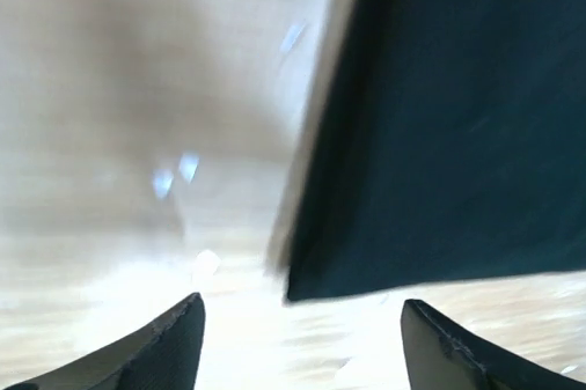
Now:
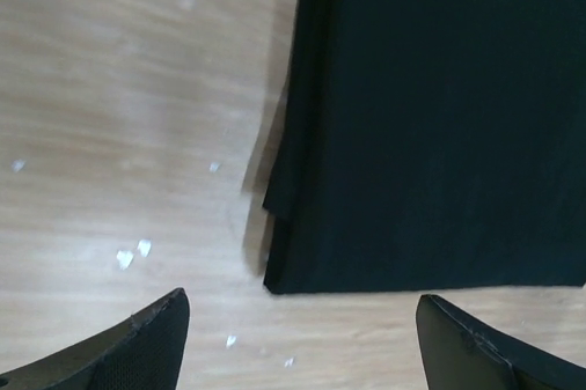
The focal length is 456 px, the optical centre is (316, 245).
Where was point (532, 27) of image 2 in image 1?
out of view
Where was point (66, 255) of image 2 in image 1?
[74, 183]
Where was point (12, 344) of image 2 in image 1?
[23, 298]
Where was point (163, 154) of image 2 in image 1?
[206, 18]
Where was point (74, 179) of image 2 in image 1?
[66, 66]
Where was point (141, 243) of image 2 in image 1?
[182, 162]
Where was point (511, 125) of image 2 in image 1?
out of view
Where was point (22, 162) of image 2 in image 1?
out of view
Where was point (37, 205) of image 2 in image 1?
[15, 110]
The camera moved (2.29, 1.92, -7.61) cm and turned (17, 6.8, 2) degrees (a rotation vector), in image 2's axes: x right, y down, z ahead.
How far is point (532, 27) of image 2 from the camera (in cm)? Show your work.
Same point in image 1: out of view, so can't triangulate
Depth ≈ 27.7 cm
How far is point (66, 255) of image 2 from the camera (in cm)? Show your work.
Same point in image 1: (74, 183)
Lens distortion: small
With the camera's turn undone = (74, 183) rotated by (-17, -6.8, -2) degrees = (-2, 330)
Shift in y = 330 - 255 = 75 px
Pixels from centre = 330 - 245 = 85 px
Depth = (focal length × move down - pixels from centre × move ahead) / shift = (456 × 1.92 - 85 × (-7.61)) / 75 = (875.52 - (-646.85)) / 75 = 1522.37 / 75 = 20.3 cm
